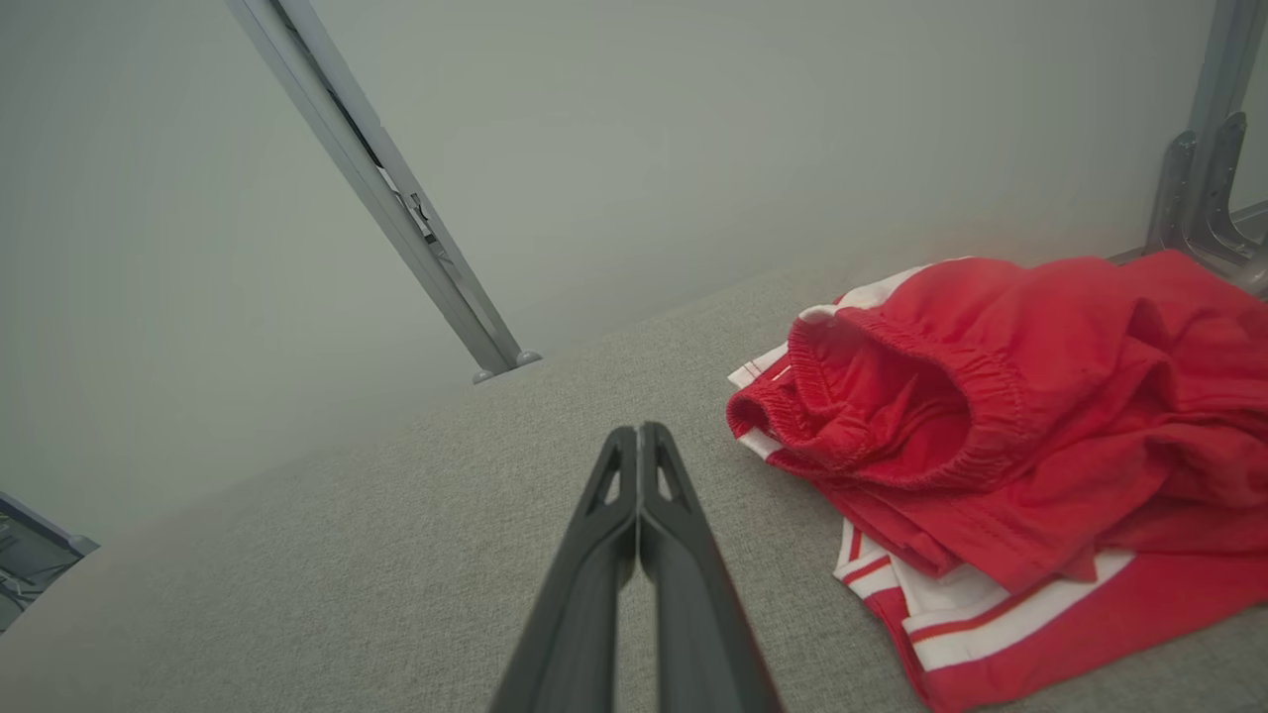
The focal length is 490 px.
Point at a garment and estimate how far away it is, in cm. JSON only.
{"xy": [1010, 436], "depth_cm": 15.0}
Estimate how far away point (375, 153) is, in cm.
59.3
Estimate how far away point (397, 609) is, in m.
0.263
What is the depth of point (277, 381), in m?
0.758
